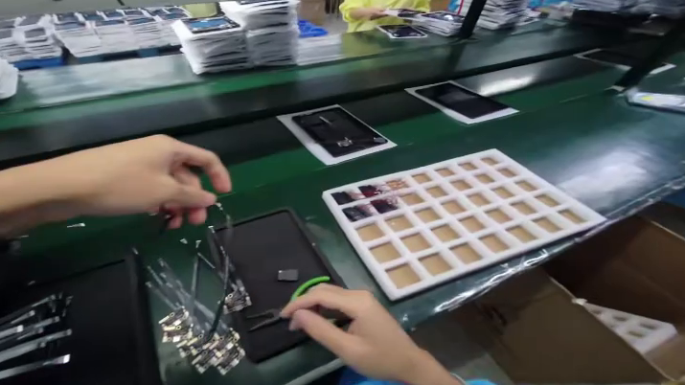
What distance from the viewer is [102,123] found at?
887 millimetres

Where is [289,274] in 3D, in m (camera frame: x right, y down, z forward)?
(-0.082, 0.158, 0.455)

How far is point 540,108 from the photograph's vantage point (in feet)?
3.06

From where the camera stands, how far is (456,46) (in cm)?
150.2

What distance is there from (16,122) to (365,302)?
1.19m

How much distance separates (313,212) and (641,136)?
0.99 m

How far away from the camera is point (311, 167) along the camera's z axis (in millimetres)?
647

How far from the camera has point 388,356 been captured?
0.28 metres

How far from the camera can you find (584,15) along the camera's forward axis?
1.73 metres

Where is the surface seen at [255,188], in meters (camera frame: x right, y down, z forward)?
(-0.182, -0.012, 0.603)

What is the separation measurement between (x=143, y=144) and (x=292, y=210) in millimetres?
366

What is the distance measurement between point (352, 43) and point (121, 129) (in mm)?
1299

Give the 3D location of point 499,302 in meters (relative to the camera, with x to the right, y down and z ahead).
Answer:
(0.442, 0.407, 0.954)

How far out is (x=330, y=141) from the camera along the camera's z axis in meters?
0.74

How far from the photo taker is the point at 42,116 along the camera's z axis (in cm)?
79.7

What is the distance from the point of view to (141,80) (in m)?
0.94

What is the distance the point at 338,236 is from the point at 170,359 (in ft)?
1.03
